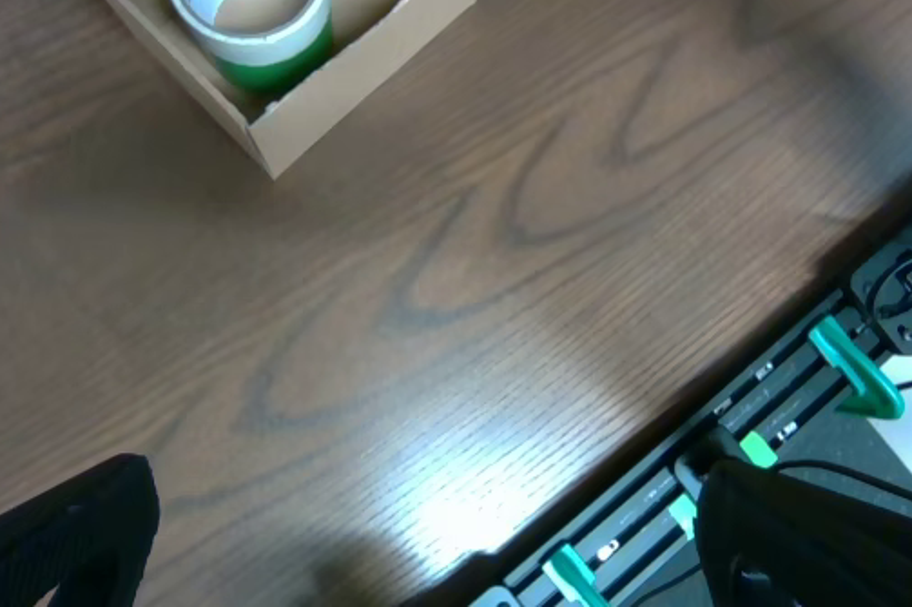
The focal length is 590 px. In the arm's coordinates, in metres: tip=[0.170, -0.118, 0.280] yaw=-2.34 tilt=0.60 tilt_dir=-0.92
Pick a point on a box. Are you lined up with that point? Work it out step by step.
Box: at (388, 20)
Where the gripper would land if lowered straight down: (376, 393)
Offset right in the image ≈ 0.000 m
Offset up in the image ≈ 0.202 m
Image right, in the arm's axes = (cos(yaw), sin(yaw)) = (cos(-2.34), sin(-2.34)) = (-0.696, -0.718)
Image up, in the arm's axes = (-sin(yaw), cos(yaw)) = (0.718, -0.696)
Move = offset right × image right + offset up × image up = 0.000 × (-0.696, -0.718) + 0.202 × (0.718, -0.696) = (0.145, -0.141) m
Goal = tip + move = (0.170, -0.118) + (0.145, -0.141) = (0.315, -0.259) m
Length of the move = √(0.145² + (-0.141)²) = 0.202 m
Lined up (within 0.02 m)? 0.202 ≥ 0.02, so no
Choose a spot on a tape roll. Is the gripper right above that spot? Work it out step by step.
Tape roll: at (267, 60)
Where the gripper would land if lowered straight down: (376, 393)
Offset right in the image ≈ -0.068 m
Offset up in the image ≈ 0.191 m
Image right, in the arm's axes = (cos(yaw), sin(yaw)) = (cos(-2.34), sin(-2.34)) = (-0.696, -0.718)
Image up, in the arm's axes = (-sin(yaw), cos(yaw)) = (0.718, -0.696)
Move = offset right × image right + offset up × image up = -0.068 × (-0.696, -0.718) + 0.191 × (0.718, -0.696) = (0.184, -0.084) m
Goal = tip + move = (0.170, -0.118) + (0.184, -0.084) = (0.354, -0.202) m
Length of the move = √(0.184² + (-0.084)²) = 0.202 m
Lined up (within 0.02 m)? 0.202 ≥ 0.02, so no
